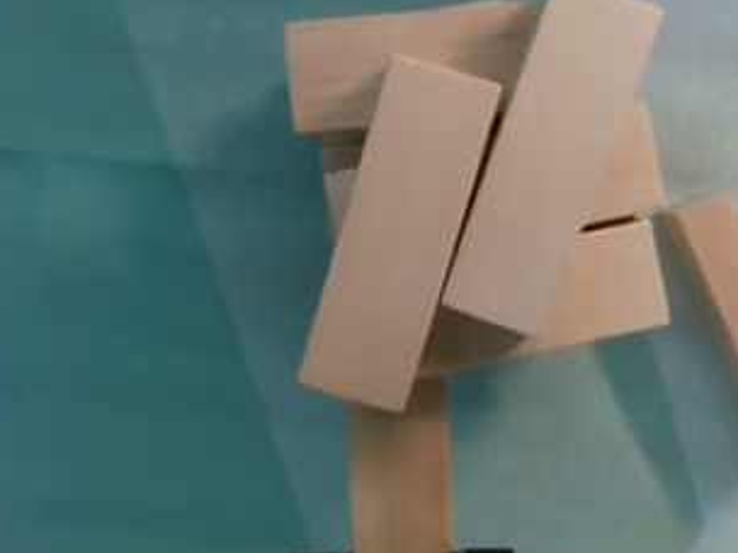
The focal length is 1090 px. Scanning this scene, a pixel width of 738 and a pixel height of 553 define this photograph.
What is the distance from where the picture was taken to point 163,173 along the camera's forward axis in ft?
1.072

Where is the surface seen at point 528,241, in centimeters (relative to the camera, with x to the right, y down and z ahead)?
(3.5, -0.8, 24.0)

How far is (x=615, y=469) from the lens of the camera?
328 mm

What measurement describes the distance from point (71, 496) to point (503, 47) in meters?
0.190

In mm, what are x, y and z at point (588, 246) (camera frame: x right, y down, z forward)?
(50, -7, 249)

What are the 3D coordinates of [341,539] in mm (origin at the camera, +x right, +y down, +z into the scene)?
(-8, 80, 334)

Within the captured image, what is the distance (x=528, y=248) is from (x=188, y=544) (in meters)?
0.158

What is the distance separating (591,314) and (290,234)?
0.355 feet

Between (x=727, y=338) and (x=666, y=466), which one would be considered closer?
(x=727, y=338)

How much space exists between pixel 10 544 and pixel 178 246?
10.5 cm

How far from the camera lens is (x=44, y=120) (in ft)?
1.073

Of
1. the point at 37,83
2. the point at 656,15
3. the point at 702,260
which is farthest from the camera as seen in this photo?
the point at 37,83

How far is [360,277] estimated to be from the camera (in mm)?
239

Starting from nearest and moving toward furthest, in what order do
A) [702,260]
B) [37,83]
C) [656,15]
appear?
[656,15] < [702,260] < [37,83]

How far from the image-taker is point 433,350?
0.257 meters

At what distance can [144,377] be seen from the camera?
13.08 inches

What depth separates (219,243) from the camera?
0.328m

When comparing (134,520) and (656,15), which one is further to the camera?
(134,520)

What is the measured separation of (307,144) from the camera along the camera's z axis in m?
0.324

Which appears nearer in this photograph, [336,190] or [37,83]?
[336,190]

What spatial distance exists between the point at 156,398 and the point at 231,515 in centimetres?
4.2

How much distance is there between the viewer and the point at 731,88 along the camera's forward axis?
31.8 cm

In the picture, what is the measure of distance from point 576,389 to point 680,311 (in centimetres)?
3.9
